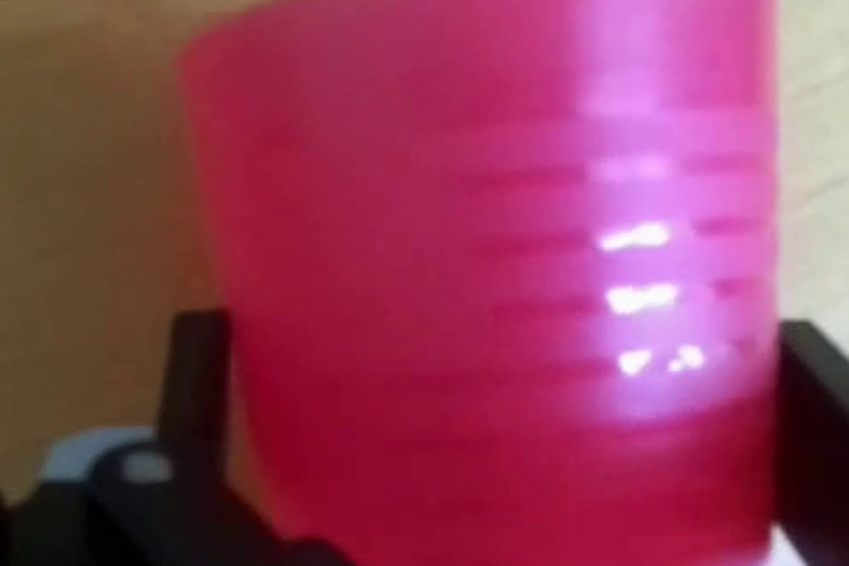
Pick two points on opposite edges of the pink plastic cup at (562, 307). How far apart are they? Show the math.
Actual size ≈ 6.3 cm
Edge pixels: (226, 307), (773, 307)
Apparent size = 773 - 226 = 547 px
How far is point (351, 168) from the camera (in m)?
0.136
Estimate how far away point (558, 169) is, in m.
0.131
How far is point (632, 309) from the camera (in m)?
0.134
